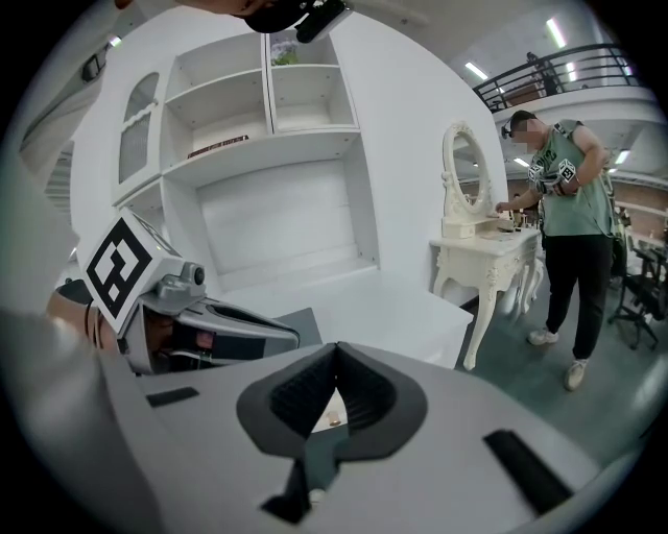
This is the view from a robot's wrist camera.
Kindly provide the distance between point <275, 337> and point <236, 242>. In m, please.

0.694 metres.

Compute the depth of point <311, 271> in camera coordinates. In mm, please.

680 millimetres.

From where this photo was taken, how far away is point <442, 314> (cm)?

28.9 centimetres.

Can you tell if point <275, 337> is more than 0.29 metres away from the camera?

No.

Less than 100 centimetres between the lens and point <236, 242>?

Yes.

